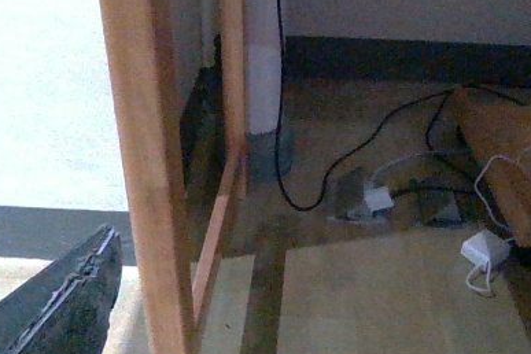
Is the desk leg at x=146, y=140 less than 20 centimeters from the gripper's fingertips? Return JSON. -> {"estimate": false}
